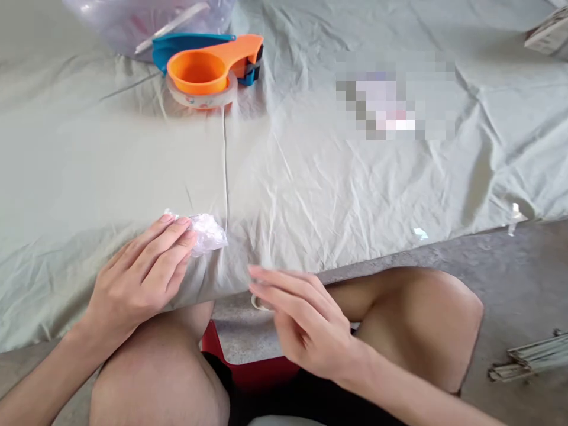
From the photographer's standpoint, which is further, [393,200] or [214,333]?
[214,333]

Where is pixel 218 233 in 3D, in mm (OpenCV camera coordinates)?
(-71, 30, 195)

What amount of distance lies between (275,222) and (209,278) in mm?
134

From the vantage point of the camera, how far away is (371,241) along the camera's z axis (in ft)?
1.040

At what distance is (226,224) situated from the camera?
24.9 cm

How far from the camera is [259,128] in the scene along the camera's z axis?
0.981ft

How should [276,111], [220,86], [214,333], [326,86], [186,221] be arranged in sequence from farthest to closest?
1. [214,333]
2. [326,86]
3. [276,111]
4. [220,86]
5. [186,221]

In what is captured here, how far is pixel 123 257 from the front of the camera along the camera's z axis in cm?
14.1

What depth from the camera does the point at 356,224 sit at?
1.033 feet

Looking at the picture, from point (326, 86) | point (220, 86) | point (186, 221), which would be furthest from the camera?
point (326, 86)

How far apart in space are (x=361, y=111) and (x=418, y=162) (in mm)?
153

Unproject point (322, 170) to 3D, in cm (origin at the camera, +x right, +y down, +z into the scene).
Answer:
(5.8, -8.7, 31.5)

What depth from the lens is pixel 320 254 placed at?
0.285m

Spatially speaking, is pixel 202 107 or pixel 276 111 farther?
pixel 276 111

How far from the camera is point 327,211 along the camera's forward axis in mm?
305

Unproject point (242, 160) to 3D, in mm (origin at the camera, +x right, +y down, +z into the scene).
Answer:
(-62, -105, 278)

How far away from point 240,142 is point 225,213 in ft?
0.497

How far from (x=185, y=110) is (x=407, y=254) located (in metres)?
1.083

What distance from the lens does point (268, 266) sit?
254 mm

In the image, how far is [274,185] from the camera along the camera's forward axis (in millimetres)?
286

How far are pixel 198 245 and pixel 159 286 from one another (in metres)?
0.060

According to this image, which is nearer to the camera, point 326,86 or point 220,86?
point 220,86

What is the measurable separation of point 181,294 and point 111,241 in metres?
0.127
